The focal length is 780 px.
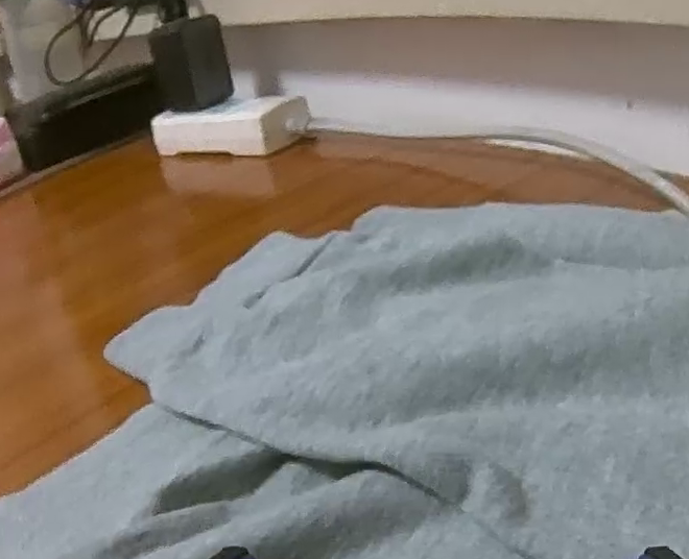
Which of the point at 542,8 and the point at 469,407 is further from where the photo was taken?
the point at 542,8

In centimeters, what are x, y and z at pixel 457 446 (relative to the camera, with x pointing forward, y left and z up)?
(19.7, -2.9, -4.3)

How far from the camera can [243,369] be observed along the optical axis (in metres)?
0.24

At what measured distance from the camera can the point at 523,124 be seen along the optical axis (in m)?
0.42

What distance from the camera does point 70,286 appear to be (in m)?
0.38

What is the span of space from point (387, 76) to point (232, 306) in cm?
26.1

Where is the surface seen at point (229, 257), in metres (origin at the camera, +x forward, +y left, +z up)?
(0.364, 0.054, 0.011)

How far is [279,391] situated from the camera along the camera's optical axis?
8.93 inches

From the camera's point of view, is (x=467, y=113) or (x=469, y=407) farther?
(x=467, y=113)

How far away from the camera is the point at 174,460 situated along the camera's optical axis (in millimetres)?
214

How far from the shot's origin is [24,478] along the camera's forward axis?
234mm

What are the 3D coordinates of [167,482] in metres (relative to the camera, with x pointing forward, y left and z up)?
(0.202, 0.049, -0.053)

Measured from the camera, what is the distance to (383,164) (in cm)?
44.6

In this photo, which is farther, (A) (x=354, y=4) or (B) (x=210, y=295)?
(A) (x=354, y=4)

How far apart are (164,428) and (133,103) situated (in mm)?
461

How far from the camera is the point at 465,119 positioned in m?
0.46

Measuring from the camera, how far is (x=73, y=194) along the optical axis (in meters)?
0.53

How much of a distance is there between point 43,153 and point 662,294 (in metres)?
0.54

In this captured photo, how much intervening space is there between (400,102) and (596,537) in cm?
37.3

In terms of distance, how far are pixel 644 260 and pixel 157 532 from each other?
175 mm

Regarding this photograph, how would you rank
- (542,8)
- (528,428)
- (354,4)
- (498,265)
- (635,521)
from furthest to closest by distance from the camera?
(354,4) > (542,8) > (498,265) > (528,428) > (635,521)

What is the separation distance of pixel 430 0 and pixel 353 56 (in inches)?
4.87

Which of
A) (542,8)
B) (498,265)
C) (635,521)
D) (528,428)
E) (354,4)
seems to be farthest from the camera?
(354,4)
